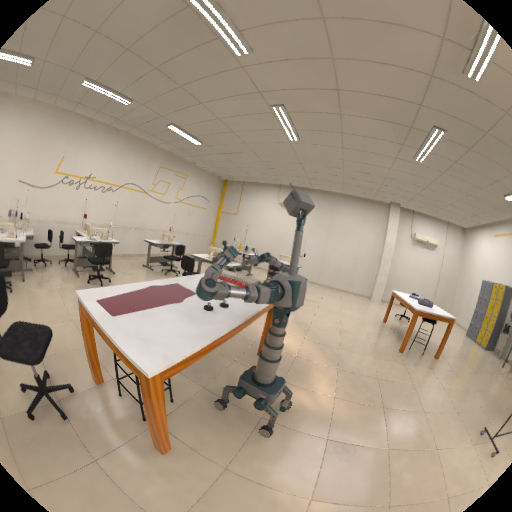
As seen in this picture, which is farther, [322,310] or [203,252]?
[203,252]

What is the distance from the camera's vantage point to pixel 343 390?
171.8 cm

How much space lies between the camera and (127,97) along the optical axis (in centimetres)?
248.4

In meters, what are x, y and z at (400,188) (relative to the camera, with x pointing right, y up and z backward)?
(4.330, 2.023, -4.609)

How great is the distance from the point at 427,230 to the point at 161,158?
10.202m

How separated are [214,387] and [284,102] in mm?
4083

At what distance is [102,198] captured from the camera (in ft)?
13.905

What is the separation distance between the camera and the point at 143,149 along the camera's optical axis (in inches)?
194.43

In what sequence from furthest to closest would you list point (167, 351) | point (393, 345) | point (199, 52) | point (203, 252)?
point (203, 252) → point (393, 345) → point (199, 52) → point (167, 351)

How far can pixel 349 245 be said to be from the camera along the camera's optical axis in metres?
7.059

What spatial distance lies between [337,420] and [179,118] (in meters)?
5.783

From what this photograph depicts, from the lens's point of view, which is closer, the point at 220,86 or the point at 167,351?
the point at 167,351

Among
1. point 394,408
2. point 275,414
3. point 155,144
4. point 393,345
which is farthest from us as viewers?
point 155,144

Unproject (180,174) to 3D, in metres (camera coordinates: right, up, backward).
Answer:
(-2.853, 3.079, -6.699)

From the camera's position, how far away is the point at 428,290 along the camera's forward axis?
18.602 feet

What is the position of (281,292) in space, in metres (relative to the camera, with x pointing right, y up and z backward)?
(0.143, -0.204, -1.091)

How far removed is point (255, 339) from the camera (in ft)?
8.785

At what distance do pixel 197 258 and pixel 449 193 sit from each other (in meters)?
6.773

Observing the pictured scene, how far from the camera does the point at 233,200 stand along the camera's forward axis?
9.080 m

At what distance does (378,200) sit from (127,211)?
28.982 feet

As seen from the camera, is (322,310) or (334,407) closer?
(334,407)

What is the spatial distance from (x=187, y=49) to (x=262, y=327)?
4377mm

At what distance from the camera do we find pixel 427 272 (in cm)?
570.4
